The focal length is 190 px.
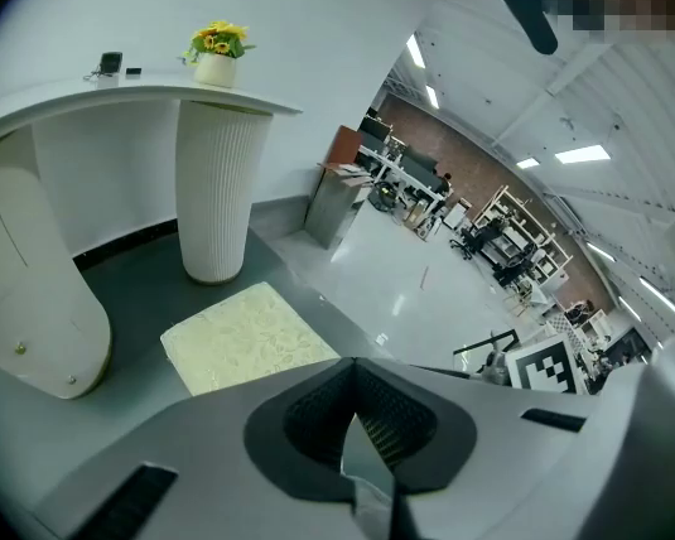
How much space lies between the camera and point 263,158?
102.5cm

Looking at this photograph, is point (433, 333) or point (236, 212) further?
point (433, 333)

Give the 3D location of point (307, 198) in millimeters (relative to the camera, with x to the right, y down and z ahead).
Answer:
(-285, -653, 1689)

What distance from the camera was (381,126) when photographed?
2.929m

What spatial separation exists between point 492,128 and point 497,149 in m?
0.864

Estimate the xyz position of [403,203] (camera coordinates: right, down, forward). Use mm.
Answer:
(1534, -1575, 4195)

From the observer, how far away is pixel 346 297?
151.1cm

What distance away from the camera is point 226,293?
31.74 inches

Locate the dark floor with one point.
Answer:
(133, 273)

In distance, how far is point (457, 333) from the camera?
177.1cm

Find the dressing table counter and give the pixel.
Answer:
[146, 95]

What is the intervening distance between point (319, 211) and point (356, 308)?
0.913 metres

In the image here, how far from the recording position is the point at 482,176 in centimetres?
402.6

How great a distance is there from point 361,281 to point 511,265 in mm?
4429

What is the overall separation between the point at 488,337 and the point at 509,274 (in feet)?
9.512

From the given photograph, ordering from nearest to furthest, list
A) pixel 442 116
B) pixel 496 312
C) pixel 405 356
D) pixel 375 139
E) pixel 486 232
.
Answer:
pixel 405 356 → pixel 496 312 → pixel 375 139 → pixel 486 232 → pixel 442 116

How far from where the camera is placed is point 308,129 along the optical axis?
110.7 centimetres

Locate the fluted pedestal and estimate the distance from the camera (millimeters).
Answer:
[218,192], 517 millimeters

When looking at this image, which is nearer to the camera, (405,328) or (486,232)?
(405,328)

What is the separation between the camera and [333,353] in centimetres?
37.2
